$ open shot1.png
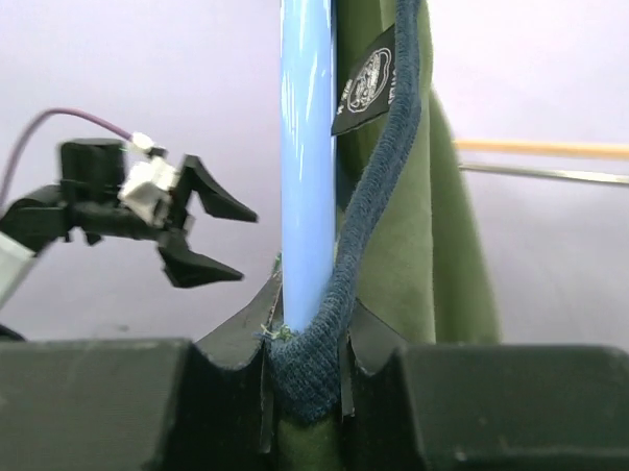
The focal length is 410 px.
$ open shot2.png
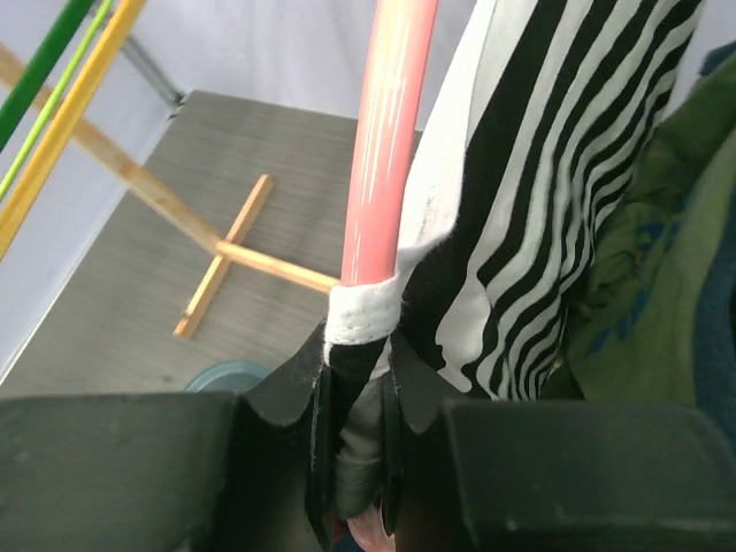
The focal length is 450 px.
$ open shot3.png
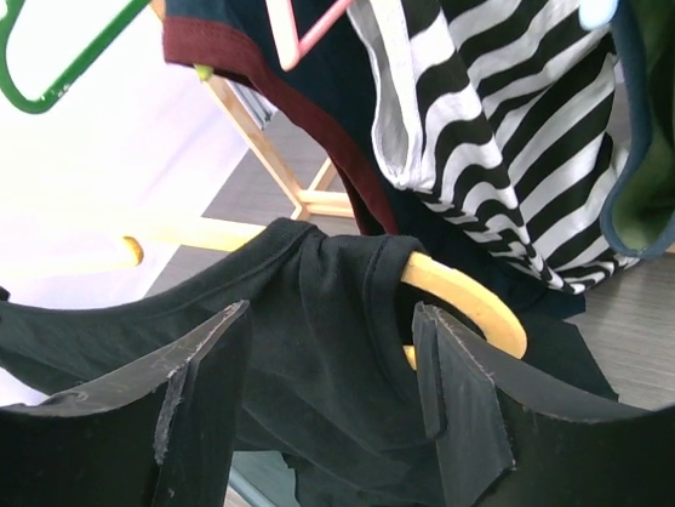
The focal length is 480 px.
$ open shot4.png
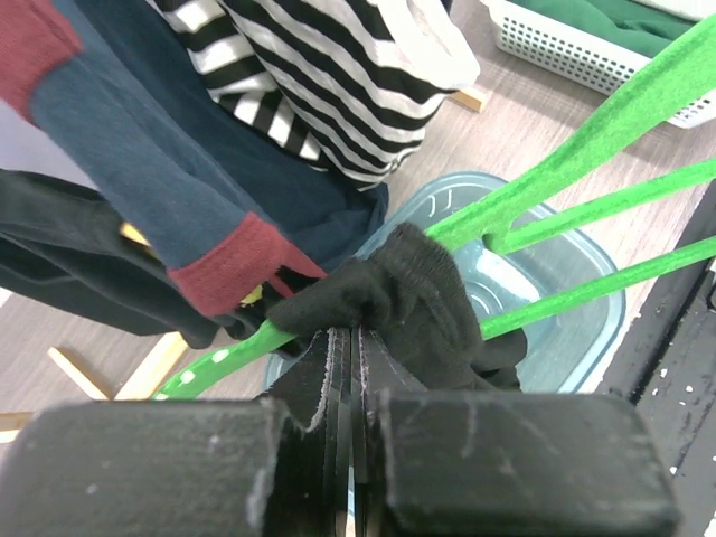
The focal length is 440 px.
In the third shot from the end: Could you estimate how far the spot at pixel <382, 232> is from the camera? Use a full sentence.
Measured from the camera, the spot at pixel <382, 232> is 9.9 cm away.

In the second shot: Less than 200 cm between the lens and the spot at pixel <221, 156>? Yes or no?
yes

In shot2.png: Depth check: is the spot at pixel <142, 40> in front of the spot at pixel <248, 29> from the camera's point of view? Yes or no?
no

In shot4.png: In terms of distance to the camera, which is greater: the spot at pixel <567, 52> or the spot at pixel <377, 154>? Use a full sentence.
Between the spot at pixel <567, 52> and the spot at pixel <377, 154>, the object deeper in the scene is the spot at pixel <567, 52>.

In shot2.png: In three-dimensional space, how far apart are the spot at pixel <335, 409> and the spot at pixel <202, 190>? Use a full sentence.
The distance of the spot at pixel <335, 409> from the spot at pixel <202, 190> is about 72.2 cm.

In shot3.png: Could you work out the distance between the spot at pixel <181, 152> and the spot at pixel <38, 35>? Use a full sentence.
Measured point to point, the spot at pixel <181, 152> and the spot at pixel <38, 35> are 29.3 cm apart.

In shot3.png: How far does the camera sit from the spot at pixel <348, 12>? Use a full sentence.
The z-distance from the camera to the spot at pixel <348, 12> is 22.7 cm.

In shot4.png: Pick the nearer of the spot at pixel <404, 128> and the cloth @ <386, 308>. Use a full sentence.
Weighing the spot at pixel <404, 128> against the cloth @ <386, 308> for camera distance, the nearer is the cloth @ <386, 308>.

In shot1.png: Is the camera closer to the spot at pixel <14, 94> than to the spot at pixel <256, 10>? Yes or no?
yes

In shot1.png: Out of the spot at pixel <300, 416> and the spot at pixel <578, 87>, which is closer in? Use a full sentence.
Of the spot at pixel <300, 416> and the spot at pixel <578, 87>, the camera is closer to the spot at pixel <300, 416>.

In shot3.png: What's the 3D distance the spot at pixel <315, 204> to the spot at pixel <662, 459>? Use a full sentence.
As the crow flies, the spot at pixel <315, 204> to the spot at pixel <662, 459> is 71.6 cm.

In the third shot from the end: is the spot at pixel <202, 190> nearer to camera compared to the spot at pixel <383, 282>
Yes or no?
no

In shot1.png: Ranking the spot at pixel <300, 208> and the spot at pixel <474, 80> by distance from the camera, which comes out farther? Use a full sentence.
Between the spot at pixel <300, 208> and the spot at pixel <474, 80>, the more distant from the lens is the spot at pixel <474, 80>.

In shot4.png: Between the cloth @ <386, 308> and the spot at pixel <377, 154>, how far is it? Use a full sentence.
From the spot at pixel <377, 154> to the cloth @ <386, 308> it is 25.0 cm.

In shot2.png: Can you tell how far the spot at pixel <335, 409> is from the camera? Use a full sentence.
The distance between the camera and the spot at pixel <335, 409> comes out to 9.7 cm.

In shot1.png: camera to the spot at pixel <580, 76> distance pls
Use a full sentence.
By my estimate, the spot at pixel <580, 76> is 71.2 cm from the camera.

